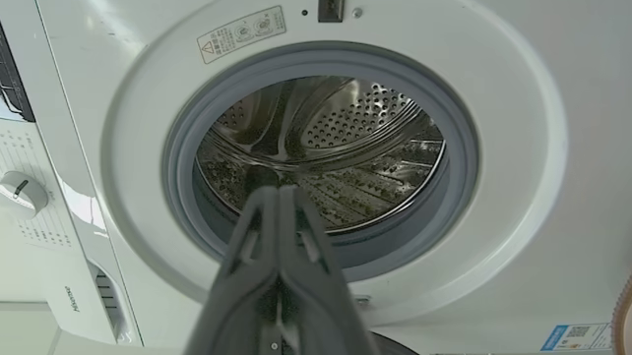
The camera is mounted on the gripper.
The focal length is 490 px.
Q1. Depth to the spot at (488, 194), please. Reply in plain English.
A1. The depth is 0.554 m.

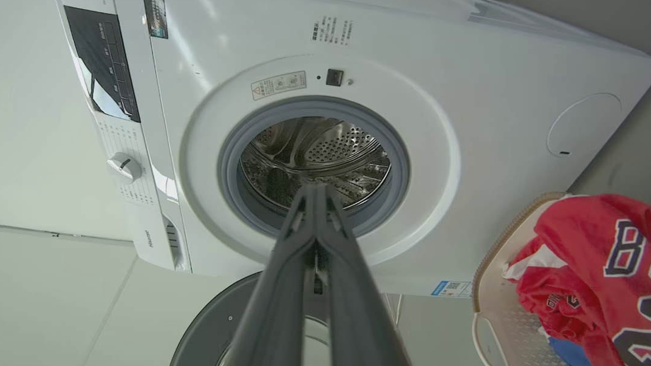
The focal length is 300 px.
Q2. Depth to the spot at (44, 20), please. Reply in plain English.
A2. The depth is 0.837 m.

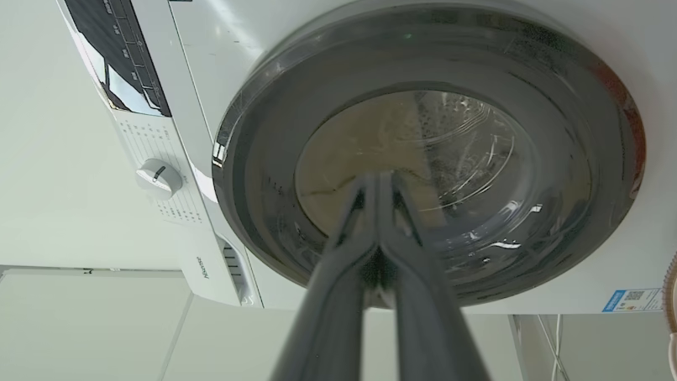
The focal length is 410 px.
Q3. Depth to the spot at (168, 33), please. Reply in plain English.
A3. The depth is 0.411 m.

